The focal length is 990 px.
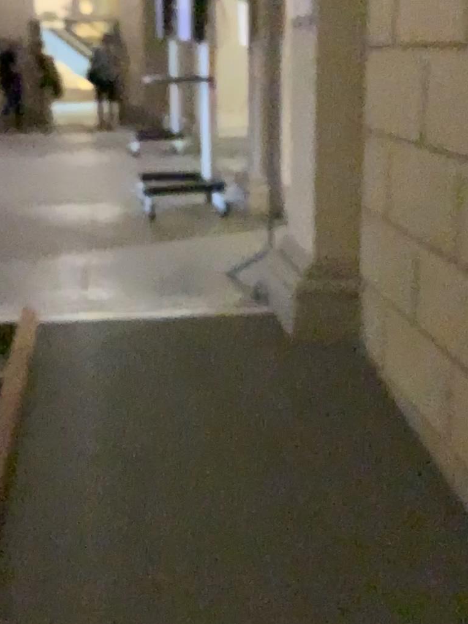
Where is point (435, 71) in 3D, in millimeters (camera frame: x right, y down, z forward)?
(561, -671, 2777)

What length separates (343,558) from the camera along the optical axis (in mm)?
2457

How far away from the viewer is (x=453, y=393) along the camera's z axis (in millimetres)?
2728

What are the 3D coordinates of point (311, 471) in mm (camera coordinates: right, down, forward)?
(223, 462, 2881)

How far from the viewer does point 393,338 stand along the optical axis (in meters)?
3.31

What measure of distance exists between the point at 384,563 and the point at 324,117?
73.7 inches

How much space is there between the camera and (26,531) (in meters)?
2.56

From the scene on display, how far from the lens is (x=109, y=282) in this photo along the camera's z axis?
456cm

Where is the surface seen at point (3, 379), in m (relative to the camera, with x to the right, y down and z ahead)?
(-0.80, 0.23, 3.40)

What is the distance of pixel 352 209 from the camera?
3.80 meters

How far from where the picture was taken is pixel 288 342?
149 inches

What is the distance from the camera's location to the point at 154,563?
2432 millimetres

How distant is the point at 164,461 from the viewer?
2.92m
